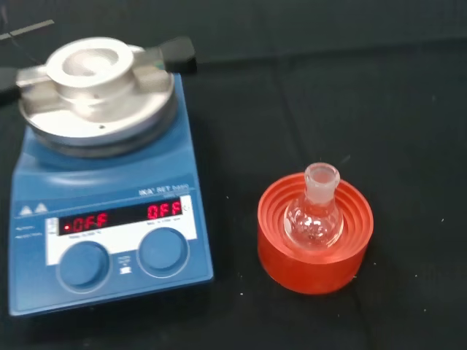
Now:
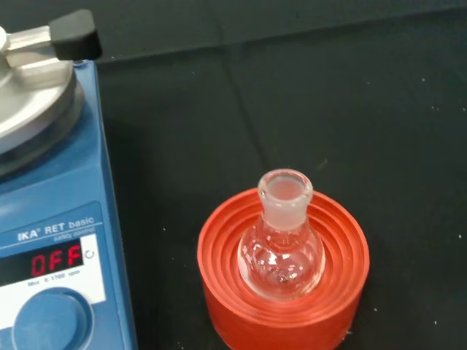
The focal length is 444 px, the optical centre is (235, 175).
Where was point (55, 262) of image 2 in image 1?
[164, 211]
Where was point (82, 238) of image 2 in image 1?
[181, 197]
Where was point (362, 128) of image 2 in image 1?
[380, 135]
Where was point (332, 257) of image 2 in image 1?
[348, 224]
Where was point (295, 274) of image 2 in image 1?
[321, 234]
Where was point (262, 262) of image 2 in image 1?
[301, 223]
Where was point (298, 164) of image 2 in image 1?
[328, 156]
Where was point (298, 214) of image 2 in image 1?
[329, 193]
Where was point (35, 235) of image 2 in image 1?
[151, 192]
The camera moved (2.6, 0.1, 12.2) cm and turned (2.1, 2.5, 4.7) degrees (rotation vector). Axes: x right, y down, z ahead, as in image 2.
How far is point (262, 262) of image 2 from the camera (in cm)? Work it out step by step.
Match in image 1: (301, 223)
Lens distortion: small
With the camera's turn undone = (301, 223) rotated by (-2.1, -2.5, -4.7) degrees = (286, 234)
Disparity in y = 234 - 262 = -28 px
Pixels from centre = 234 - 175 = 59 px
Depth = (focal length · move down - pixels from centre · move ahead) / disparity = (444 · 0.1 - 59 · 12.2) / (-28) = (44.4 - 719.8) / (-28) = -675.4 / (-28) = 24.1 cm
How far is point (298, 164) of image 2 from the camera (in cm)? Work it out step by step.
Match in image 1: (328, 156)
Lens distortion: small
With the camera's turn undone = (328, 156) rotated by (-2.1, -2.5, -4.7) degrees = (307, 166)
Disparity in x = 307 - 298 = 9 px, too small to triangulate
Depth by eye ≈ 35.9 cm
